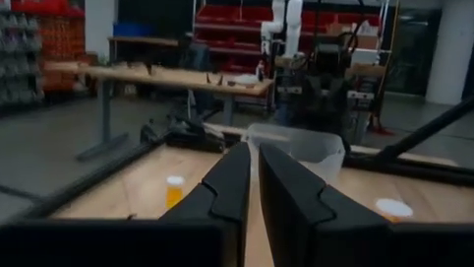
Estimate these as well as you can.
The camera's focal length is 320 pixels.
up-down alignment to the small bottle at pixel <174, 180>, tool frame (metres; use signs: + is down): +0.21
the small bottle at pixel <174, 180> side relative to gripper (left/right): left
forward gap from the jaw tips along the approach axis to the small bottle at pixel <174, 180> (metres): 0.30
